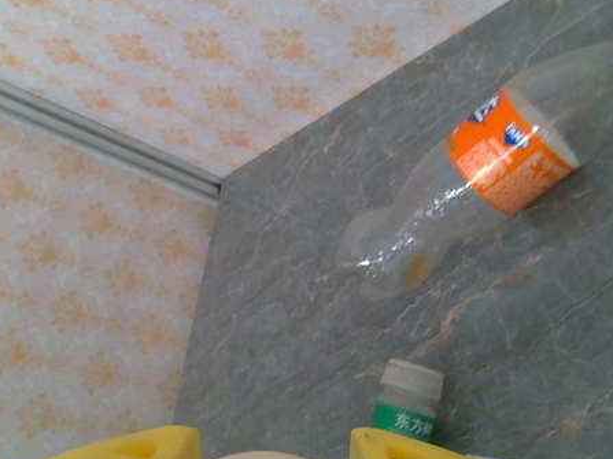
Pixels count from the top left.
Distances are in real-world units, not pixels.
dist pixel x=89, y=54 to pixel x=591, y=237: 23 inches
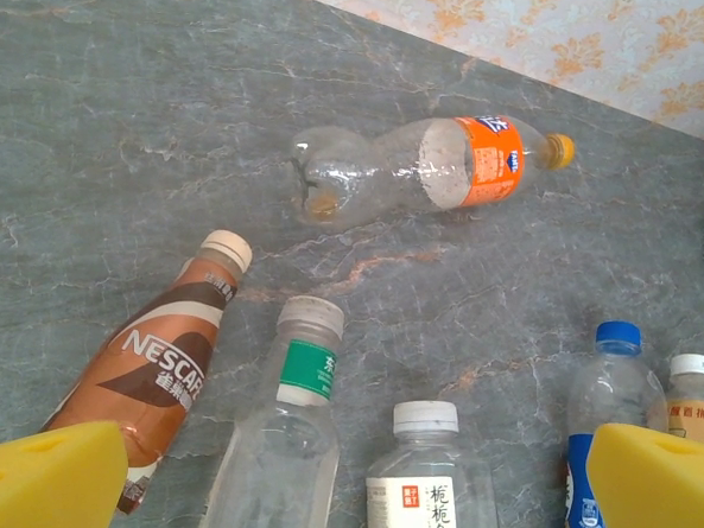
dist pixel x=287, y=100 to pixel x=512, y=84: 10 inches
